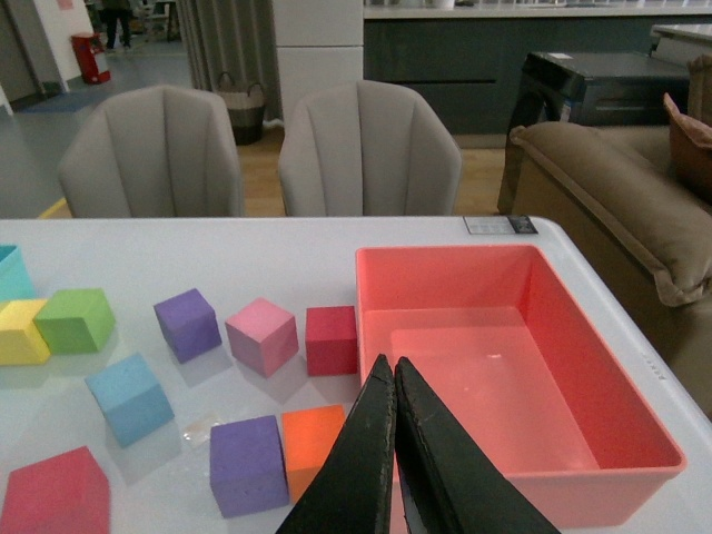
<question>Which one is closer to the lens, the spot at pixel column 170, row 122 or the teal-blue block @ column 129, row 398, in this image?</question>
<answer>the teal-blue block @ column 129, row 398</answer>
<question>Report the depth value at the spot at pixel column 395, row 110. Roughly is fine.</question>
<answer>roughly 1.08 meters</answer>
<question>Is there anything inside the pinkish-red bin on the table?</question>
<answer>No, the bin is empty.</answer>
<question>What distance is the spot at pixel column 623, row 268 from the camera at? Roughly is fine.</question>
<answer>roughly 1.09 meters</answer>
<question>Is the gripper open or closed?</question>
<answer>The gripper looks closed, with its two dark fingers together.</answer>
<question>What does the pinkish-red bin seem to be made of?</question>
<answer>Smooth plastic</answer>
